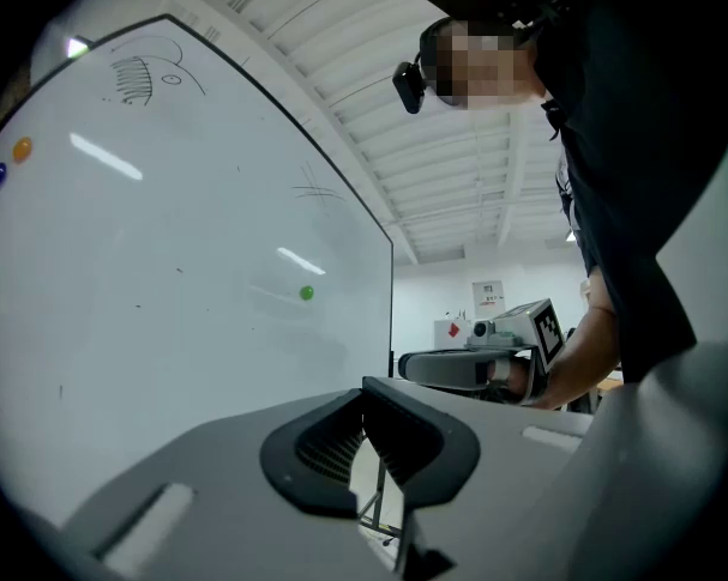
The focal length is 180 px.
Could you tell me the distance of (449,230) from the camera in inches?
108.18

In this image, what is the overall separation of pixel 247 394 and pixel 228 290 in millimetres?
175

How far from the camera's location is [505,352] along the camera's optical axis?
0.478ft

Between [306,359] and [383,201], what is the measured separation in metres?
2.110

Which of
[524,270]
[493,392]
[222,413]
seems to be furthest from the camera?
[524,270]

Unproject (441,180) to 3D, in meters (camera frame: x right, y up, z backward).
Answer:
(0.909, 1.292, -1.833)

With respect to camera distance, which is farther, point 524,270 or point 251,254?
point 524,270

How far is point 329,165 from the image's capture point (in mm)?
504

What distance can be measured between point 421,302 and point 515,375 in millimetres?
3172

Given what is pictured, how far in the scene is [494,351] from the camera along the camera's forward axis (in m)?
0.149

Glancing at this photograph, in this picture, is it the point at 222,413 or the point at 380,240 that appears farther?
the point at 380,240

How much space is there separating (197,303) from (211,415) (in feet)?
0.544

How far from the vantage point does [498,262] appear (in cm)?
269.3

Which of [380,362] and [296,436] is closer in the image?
[296,436]

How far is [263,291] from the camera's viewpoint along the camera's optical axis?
0.982ft

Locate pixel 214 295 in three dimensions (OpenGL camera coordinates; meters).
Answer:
(-0.221, -0.007, -0.222)

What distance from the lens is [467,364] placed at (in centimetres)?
14.5

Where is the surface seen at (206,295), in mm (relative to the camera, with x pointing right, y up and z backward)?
(-226, -6, -212)

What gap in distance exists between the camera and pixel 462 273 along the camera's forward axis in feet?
9.786

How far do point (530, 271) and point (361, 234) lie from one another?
3325 millimetres

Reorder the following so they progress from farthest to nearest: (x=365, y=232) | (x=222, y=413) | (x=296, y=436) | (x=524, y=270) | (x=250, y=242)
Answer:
(x=524, y=270), (x=365, y=232), (x=250, y=242), (x=222, y=413), (x=296, y=436)

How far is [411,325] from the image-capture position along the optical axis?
315.8 cm

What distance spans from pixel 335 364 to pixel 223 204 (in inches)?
17.24
